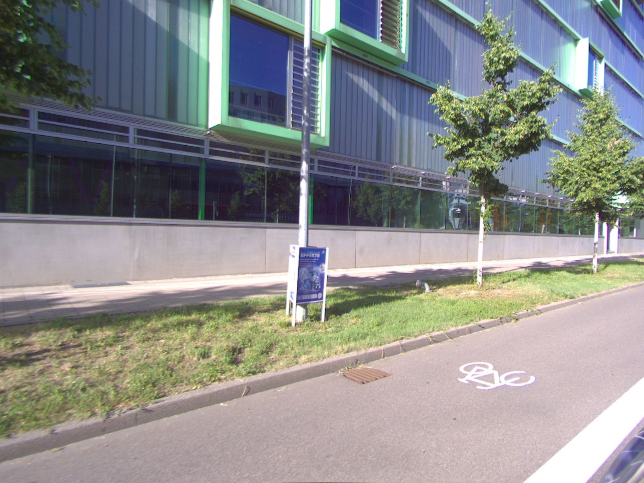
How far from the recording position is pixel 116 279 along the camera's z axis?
9.42 m

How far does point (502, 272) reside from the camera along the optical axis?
44.8 feet

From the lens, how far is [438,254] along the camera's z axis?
1748 cm

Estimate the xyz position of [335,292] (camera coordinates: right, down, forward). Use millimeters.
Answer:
(301, 1073, 8699)

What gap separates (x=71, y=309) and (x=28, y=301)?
43.4 inches

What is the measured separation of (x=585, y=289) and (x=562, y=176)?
286 inches

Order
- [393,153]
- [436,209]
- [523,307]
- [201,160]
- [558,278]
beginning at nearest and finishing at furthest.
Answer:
[523,307]
[201,160]
[558,278]
[393,153]
[436,209]

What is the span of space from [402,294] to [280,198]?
10.3 m

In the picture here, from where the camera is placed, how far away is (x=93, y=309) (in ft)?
20.9

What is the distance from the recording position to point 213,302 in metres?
7.31

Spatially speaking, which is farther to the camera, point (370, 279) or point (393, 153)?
point (393, 153)

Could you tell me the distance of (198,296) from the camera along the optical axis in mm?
7789

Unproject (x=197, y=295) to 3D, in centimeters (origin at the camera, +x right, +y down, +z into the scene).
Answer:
(-243, 102, 788)

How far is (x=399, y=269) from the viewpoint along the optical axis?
44.5 feet

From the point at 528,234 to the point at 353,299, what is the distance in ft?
62.2

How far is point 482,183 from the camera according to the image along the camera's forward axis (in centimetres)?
1065

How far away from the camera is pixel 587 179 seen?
52.2 feet

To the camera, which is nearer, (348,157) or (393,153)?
(348,157)

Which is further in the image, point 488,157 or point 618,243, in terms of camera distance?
point 618,243

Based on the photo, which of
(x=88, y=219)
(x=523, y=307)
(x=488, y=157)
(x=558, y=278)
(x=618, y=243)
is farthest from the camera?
(x=618, y=243)

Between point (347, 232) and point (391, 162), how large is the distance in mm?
3431

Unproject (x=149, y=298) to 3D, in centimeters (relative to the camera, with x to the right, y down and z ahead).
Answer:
(-318, 101, 745)

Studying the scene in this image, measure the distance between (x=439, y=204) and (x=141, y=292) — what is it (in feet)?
64.6
